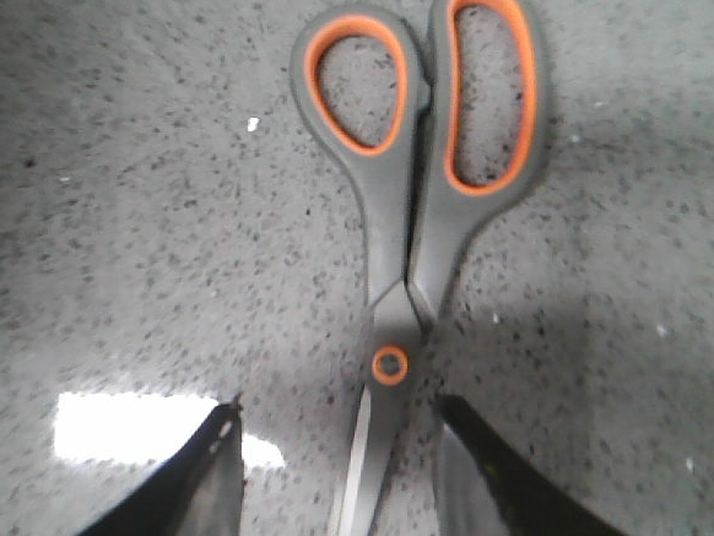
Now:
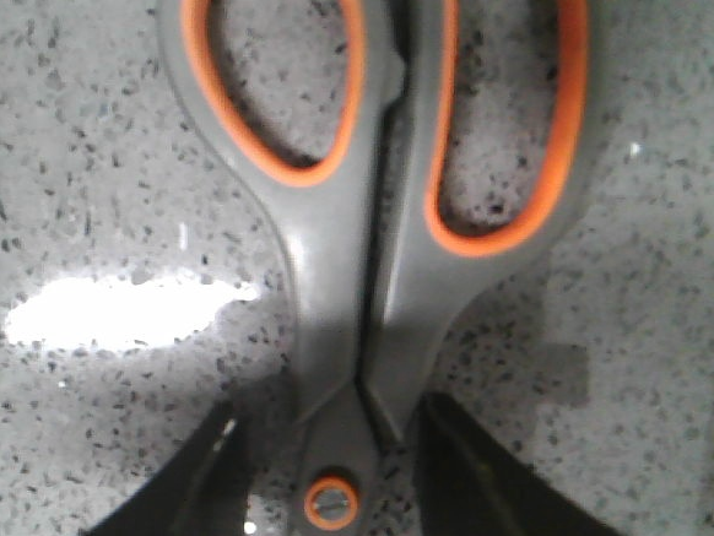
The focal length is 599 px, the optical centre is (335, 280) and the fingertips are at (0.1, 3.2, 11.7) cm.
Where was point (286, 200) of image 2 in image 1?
[360, 165]
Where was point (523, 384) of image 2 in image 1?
[517, 292]
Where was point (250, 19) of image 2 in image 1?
[340, 71]
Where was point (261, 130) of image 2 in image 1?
[345, 131]
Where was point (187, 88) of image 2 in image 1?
[304, 101]
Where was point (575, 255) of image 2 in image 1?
[543, 205]
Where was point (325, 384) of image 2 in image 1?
[386, 280]
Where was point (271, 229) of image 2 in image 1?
[350, 188]
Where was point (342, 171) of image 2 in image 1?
[394, 145]
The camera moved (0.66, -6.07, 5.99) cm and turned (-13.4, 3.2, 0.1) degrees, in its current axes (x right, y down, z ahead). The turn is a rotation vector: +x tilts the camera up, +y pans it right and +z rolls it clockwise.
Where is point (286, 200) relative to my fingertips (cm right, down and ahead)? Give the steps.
Match in image 1: (360, 165)
Lens distortion: small
With the camera's turn undone = (360, 165) rotated by (13.4, -3.2, -0.1) degrees = (327, 10)
Parallax in y = 10 - 200 = -190 px
Pixels from centre = 10 - 280 = -270 px
Depth = (focal length * move down - pixels from centre * move ahead) / parallax = (599 * (-6.07) - (-270) * 5.99) / (-190) = (-3635.93 - (-1617.3)) / (-190) = -2018.63 / (-190) = 10.6 cm
Right of the camera = (x - centre x) * depth / focal length = (286 - 335) * 10.6 / 599 = -0.9 cm
Down from the camera = (y - centre y) * depth / focal length = (200 - 280) * 10.6 / 599 = -1.4 cm
From the fingertips = (right, down, depth) - fingertips = (-0.9, -1.4, 10.6) - (0.1, 3.2, 11.7) = (-1.0, -4.6, -1.1) cm
Between the fingers? no
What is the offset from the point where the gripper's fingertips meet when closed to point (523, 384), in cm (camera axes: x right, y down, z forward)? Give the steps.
Match in image 1: (517, 292)
Lens distortion: small
With the camera's turn undone = (517, 292) rotated by (13.4, -3.2, -0.1) degrees = (485, 151)
Parallax in y = 151 - 384 = -233 px
Pixels from centre = 151 - 280 = -129 px
Depth = (focal length * move down - pixels from centre * move ahead) / parallax = (599 * (-6.07) - (-129) * 5.99) / (-233) = (-3635.93 - (-772.71)) / (-233) = -2863.22 / (-233) = 12.3 cm
Right of the camera = (x - centre x) * depth / focal length = (523 - 335) * 12.3 / 599 = 3.9 cm
Down from the camera = (y - centre y) * depth / focal length = (384 - 280) * 12.3 / 599 = 2.1 cm
From the fingertips = (right, down, depth) - fingertips = (3.9, 2.1, 12.3) - (0.1, 3.2, 11.7) = (3.8, -1.1, 0.6) cm
Between the fingers? maybe
